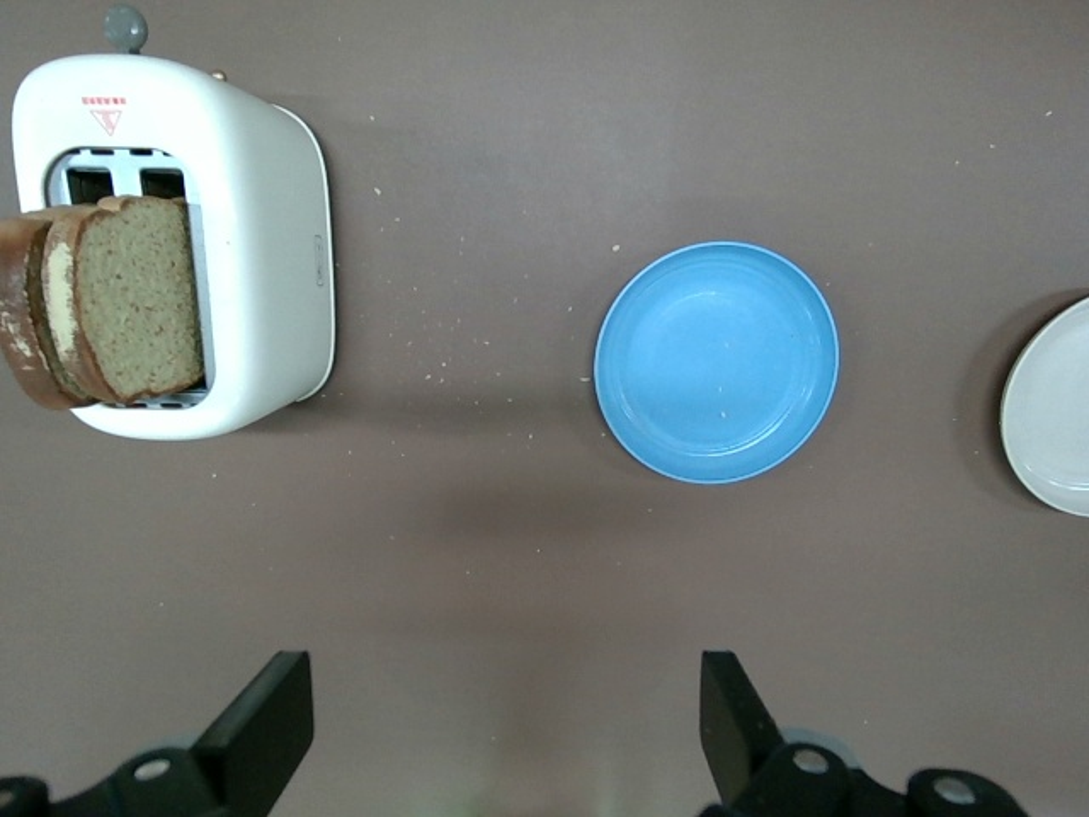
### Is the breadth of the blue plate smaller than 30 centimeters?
Yes

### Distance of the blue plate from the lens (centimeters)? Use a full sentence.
In this image, the depth of the blue plate is roughly 55.0 centimeters.

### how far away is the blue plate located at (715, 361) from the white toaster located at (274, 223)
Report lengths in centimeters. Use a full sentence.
The blue plate lies at a distance from the white toaster of about 34.9 centimeters.

